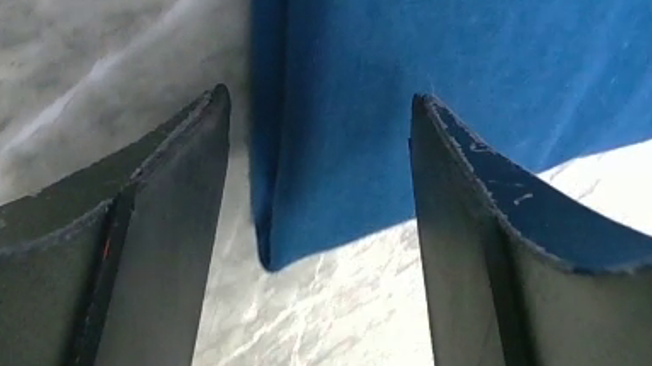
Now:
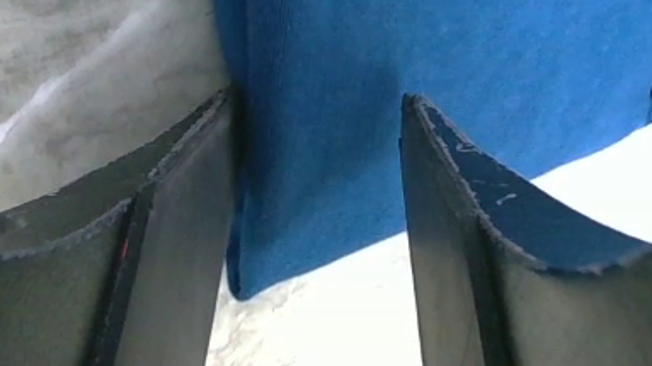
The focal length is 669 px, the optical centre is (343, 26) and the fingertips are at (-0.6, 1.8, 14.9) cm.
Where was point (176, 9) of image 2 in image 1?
out of view
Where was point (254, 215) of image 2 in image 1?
[285, 190]
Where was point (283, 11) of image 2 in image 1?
out of view
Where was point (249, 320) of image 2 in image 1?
[277, 296]
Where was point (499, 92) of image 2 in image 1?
[524, 85]
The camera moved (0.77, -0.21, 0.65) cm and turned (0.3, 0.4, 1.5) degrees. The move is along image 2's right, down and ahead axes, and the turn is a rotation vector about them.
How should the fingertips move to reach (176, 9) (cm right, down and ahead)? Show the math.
In image 1: out of view, so can't triangulate
Depth by eye ≈ 13.7 cm
Right of the camera = (x - centre x) · depth / focal length = (176 - 343) · 13.7 / 669 = -3.4 cm
Down from the camera = (y - centre y) · depth / focal length = (9 - 26) · 13.7 / 669 = -0.3 cm
Offset = (right, down, depth) - fingertips = (-3.4, -0.3, 13.7) - (-0.6, 1.8, 14.9) = (-2.8, -2.1, -1.2) cm
Between the fingers? no
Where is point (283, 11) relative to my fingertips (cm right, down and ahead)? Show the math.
In image 1: out of view, so can't triangulate
Depth by eye ≈ 14.0 cm
Right of the camera = (x - centre x) · depth / focal length = (283 - 343) · 14.0 / 669 = -1.3 cm
Down from the camera = (y - centre y) · depth / focal length = (11 - 26) · 14.0 / 669 = -0.3 cm
Offset = (right, down, depth) - fingertips = (-1.3, -0.3, 14.0) - (-0.6, 1.8, 14.9) = (-0.7, -2.1, -0.9) cm
Between the fingers? no
